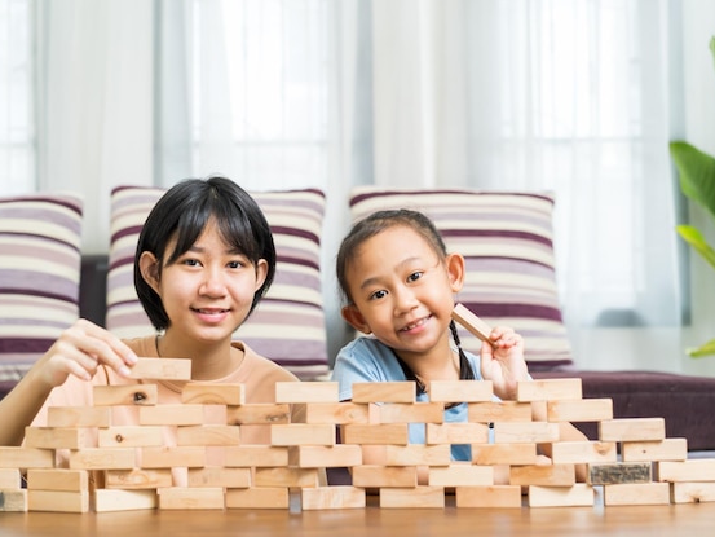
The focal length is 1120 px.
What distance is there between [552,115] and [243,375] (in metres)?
2.12

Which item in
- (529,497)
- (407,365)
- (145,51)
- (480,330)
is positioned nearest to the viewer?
(529,497)

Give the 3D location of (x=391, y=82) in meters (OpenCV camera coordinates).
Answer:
(0.10, -0.56, 3.36)

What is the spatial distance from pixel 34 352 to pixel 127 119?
0.89m

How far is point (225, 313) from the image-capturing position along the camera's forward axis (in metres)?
1.36

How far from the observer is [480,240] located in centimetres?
298

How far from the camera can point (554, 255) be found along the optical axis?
3.10 meters

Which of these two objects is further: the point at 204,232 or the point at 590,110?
the point at 590,110

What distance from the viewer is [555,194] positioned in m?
3.28

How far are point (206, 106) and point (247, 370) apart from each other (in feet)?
6.20

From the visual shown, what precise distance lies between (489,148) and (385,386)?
8.16 feet

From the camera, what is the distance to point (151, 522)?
0.91 m

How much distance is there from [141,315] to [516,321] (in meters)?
0.96

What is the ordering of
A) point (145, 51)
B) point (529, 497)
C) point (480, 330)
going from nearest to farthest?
point (529, 497), point (480, 330), point (145, 51)

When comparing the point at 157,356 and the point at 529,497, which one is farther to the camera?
the point at 157,356

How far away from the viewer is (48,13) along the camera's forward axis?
3.32 m

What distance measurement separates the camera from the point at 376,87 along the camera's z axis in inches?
133

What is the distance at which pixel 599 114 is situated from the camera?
3436mm

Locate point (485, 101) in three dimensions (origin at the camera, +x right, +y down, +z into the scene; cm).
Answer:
(39, -51, 342)

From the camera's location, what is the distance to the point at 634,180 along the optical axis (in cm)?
345

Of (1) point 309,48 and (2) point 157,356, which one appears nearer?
(2) point 157,356

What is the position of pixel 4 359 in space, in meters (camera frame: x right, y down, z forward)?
(-0.86, 0.22, 2.71)

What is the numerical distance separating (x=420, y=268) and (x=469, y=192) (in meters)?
1.69
